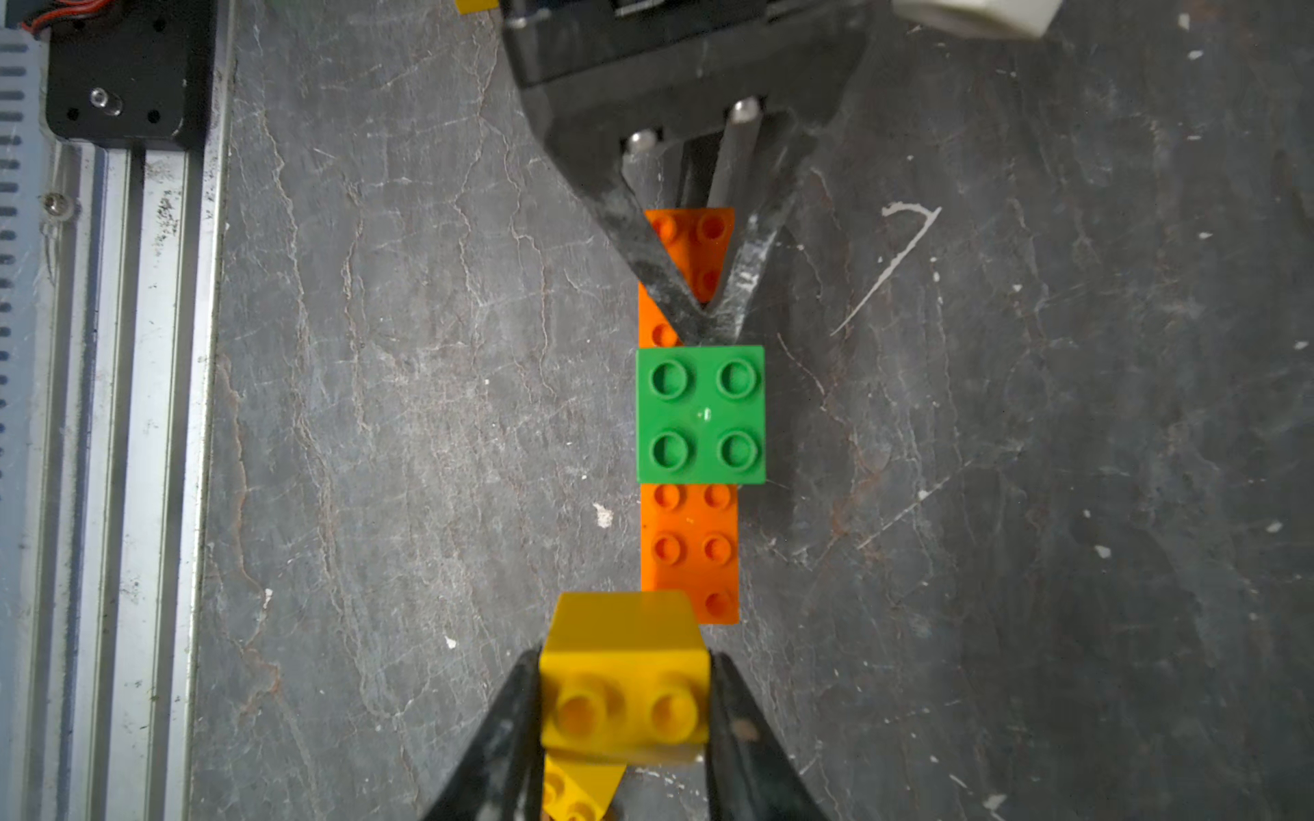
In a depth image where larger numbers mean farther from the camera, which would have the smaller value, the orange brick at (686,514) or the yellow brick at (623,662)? the yellow brick
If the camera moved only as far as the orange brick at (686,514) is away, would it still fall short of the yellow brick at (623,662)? no
